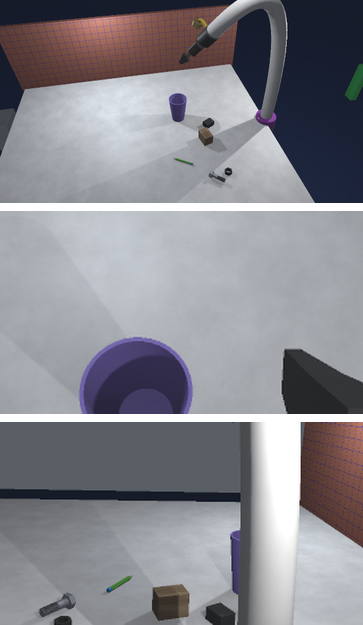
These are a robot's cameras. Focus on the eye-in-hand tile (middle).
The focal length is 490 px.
Range to the cup at (136, 390)?
(A) 29.7 centimetres
(B) 19.3 centimetres
(C) 45.7 centimetres
(D) 12.5 centimetres
C
depth of the surface at (350, 299)
(A) 49.5 centimetres
(B) 32.9 centimetres
A
Q: distance between the cup at (136, 390) and the surface at (40, 370)?
(A) 3.5 centimetres
(B) 9.4 centimetres
(C) 5.7 centimetres
B
Is the surface at (308, 329) less than 37 centimetres out from the lens?
(A) Yes
(B) No
B
Report the depth value at the surface at (135, 292).
(A) 88.7 centimetres
(B) 158.5 centimetres
(C) 49.6 centimetres
(D) 27.8 centimetres
C
how far the surface at (161, 240) from the surface at (308, 329)
(A) 37.8 centimetres
(B) 17.7 centimetres
B
Not the pixel distance, the real one: how far is the surface at (56, 379) from the surface at (350, 299)?
(A) 53.2 centimetres
(B) 30.1 centimetres
B
